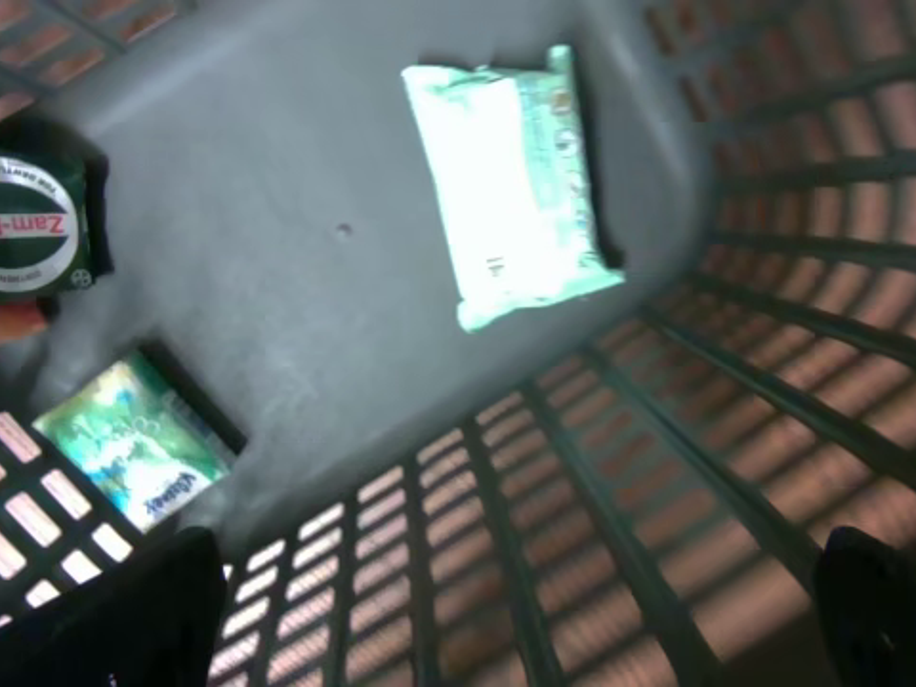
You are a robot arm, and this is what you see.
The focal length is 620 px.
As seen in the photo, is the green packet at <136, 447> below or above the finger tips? Above
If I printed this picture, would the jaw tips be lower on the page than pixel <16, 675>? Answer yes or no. No
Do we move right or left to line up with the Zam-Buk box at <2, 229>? left
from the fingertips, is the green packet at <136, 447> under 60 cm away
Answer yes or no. Yes
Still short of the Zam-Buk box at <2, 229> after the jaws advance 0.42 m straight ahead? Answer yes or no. No
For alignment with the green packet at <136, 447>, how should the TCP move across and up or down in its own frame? 17.9 cm left, 10.0 cm down
